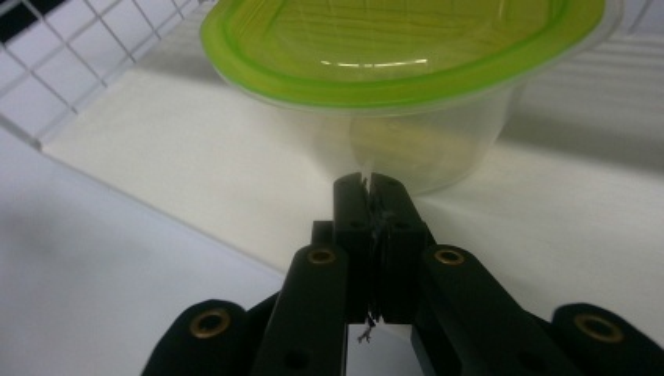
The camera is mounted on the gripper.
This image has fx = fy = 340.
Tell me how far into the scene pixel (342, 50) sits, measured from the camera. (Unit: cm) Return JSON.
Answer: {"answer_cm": 19.2}
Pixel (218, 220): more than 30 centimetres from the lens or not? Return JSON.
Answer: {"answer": false}
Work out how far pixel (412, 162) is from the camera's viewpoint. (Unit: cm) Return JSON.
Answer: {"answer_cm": 11.8}
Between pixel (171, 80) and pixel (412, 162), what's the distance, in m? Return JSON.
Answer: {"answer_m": 0.162}
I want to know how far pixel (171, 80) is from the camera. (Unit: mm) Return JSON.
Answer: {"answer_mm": 205}
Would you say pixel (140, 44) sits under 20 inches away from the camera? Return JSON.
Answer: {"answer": true}
